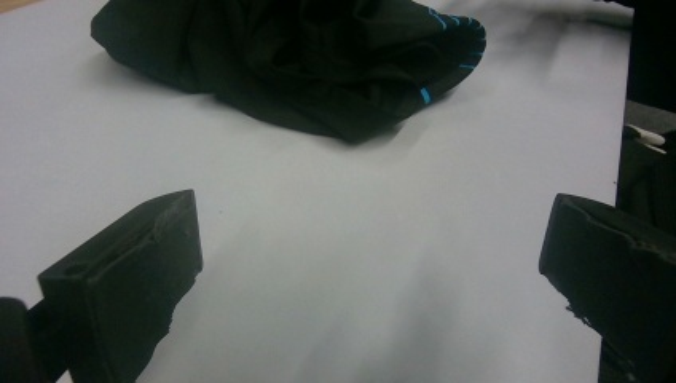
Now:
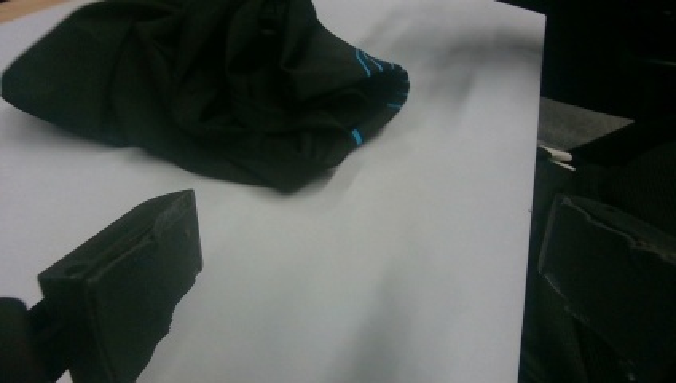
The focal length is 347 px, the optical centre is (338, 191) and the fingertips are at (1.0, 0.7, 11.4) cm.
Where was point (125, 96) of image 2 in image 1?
[200, 42]
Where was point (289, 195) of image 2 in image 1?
[354, 146]
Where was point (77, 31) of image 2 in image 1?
out of view
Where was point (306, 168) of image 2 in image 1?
[373, 120]
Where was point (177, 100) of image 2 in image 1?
[249, 43]
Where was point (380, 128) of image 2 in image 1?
[450, 89]
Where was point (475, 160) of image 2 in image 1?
[554, 128]
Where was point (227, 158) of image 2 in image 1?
[293, 106]
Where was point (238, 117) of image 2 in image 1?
[308, 66]
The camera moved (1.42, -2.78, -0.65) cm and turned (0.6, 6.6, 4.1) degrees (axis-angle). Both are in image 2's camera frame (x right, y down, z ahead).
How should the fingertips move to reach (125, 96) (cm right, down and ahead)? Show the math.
In image 1: (200, 42)
Lens distortion: small
Corrected for the turn = (200, 42) rotated by (-0.6, -6.6, -4.1) degrees = (141, 50)
Disparity in y = 50 - 96 = -46 px
Pixels from centre = 50 - 191 = -141 px
Depth = (focal length · move down - pixels from centre · move ahead) / disparity = (347 · (-2.78) - (-141) · (-0.65)) / (-46) = (-964.66 - 91.65) / (-46) = -1056.31 / (-46) = 23.0 cm
Right of the camera ≈ -14.3 cm
Down from the camera ≈ -6.4 cm
From the fingertips = (right, down, depth) - fingertips = (-14.3, -6.4, 23.0) - (1.0, 0.7, 11.4) = (-15.3, -7.1, 11.6) cm
Would closing now pinch that exact spot? no
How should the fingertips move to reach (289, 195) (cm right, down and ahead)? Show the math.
In image 1: (354, 146)
Lens distortion: small
Corrected for the turn = (354, 146) rotated by (-0.6, -6.6, -4.1) degrees = (311, 150)
Disparity in y = 150 - 195 = -45 px
Pixels from centre = 150 - 191 = -41 px
Depth = (focal length · move down - pixels from centre · move ahead) / disparity = (347 · (-2.78) - (-41) · (-0.65)) / (-45) = (-964.66 - 26.65) / (-45) = -991.31 / (-45) = 22.0 cm
Right of the camera = (x - centre x) · depth / focal length = (289 - 338) · 22.0 / 347 = -3.1 cm
Down from the camera = (y - centre y) · depth / focal length = (195 - 191) · 22.0 / 347 = 0.3 cm
From the fingertips = (right, down, depth) - fingertips = (-3.1, 0.3, 22.0) - (1.0, 0.7, 11.4) = (-4.1, -0.4, 10.6) cm
Would closing now pinch that exact spot? no
